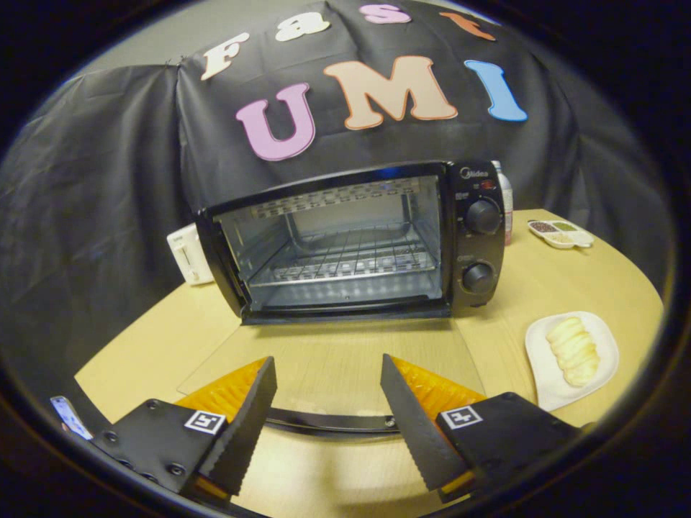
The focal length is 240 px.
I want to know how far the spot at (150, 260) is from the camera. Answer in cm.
It's roughly 61.0 cm from the lens.
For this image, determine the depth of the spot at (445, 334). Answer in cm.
Depth: 25.1 cm.
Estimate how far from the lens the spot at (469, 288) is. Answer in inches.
9.4 in from the camera.
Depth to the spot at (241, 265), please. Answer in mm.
Looks like 289 mm.
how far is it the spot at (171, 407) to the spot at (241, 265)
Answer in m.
Approximately 0.251 m.
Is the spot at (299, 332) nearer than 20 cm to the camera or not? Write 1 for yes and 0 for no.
0
